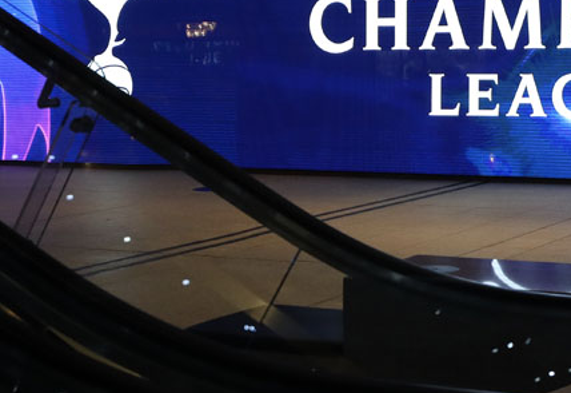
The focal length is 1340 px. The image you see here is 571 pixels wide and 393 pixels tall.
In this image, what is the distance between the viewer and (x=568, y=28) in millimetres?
13039

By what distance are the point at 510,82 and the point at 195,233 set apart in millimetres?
8636

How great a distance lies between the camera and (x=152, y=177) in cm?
542

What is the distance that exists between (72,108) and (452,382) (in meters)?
1.89

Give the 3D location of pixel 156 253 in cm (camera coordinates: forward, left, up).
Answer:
(643, 62, -27)

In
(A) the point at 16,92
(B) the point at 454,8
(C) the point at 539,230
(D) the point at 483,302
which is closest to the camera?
(D) the point at 483,302

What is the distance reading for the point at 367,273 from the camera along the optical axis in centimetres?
533

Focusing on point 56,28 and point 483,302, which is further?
point 56,28

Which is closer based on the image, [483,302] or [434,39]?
[483,302]

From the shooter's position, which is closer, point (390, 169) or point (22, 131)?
point (22, 131)

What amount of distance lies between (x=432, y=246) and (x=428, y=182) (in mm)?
4382

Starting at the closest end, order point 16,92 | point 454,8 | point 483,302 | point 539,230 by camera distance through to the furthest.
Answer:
point 483,302 < point 16,92 < point 539,230 < point 454,8

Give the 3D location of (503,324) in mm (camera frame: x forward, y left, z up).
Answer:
(5099, -835, -488)

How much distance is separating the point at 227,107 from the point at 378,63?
183cm

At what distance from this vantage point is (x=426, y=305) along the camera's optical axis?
523 cm

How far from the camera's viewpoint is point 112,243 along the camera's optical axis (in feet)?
20.4

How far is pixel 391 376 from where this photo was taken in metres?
5.29

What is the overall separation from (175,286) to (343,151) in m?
8.95

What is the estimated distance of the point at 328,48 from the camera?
14164 millimetres

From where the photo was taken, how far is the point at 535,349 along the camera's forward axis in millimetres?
5040

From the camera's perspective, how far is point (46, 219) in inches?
221

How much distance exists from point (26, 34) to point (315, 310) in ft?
5.31

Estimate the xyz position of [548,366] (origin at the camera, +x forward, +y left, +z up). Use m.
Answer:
(5.03, -1.00, -0.64)
